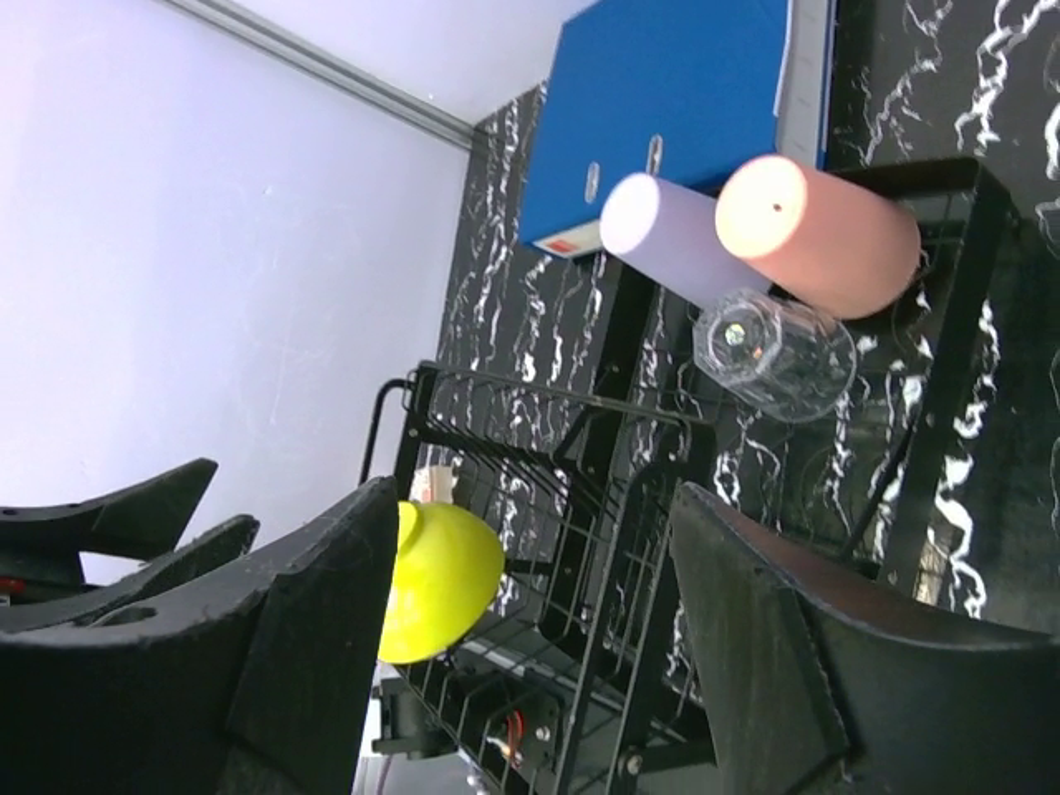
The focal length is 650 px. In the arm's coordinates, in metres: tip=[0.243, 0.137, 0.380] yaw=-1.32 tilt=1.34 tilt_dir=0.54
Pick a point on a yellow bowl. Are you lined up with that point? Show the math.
Yellow bowl: pixel (451, 555)
Where the gripper would land, going straight down: (1036, 567)
Error right in the image ≈ -0.233 m
Error up in the image ≈ 0.011 m
Image right, in the arm's axes = (cos(yaw), sin(yaw)) = (cos(-1.32), sin(-1.32)) = (0.248, -0.969)
Image up, in the arm's axes = (-sin(yaw), cos(yaw)) = (0.969, 0.248)
Move = error right × image right + error up × image up = -0.233 × (0.248, -0.969) + 0.011 × (0.969, 0.248) = (-0.047, 0.229) m
Goal = tip + move = (0.243, 0.137) + (-0.047, 0.229) = (0.196, 0.366) m
Length of the move = √((-0.047)² + 0.229²) = 0.234 m
Lined up (within 0.02 m)? 0.234 ≥ 0.02, so no
